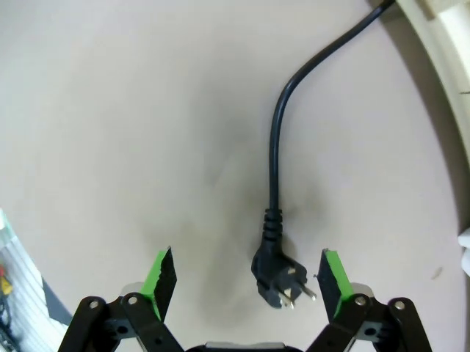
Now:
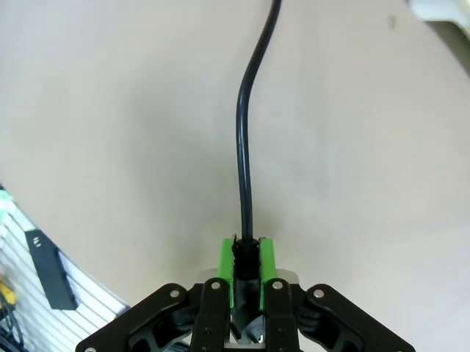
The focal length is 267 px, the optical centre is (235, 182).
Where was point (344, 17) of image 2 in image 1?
[403, 272]
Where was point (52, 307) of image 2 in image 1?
[50, 316]
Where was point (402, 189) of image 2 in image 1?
out of view
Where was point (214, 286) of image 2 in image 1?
on the gripper
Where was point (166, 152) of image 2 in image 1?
[216, 334]
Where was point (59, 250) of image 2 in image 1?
hidden
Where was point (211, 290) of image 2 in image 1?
on the gripper
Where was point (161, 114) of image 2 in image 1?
[222, 312]
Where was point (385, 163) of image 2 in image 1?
out of view
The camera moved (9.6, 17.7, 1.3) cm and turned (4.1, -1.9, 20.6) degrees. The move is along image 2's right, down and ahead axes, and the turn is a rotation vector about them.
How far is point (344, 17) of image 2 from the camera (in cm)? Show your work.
In image 1: (403, 272)
Lens distortion: too large to triangulate
Depth by eye: about 18.3 cm
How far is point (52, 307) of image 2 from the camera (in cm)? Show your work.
In image 1: (50, 316)
Lens distortion: too large to triangulate
Depth by eye: about 35.9 cm
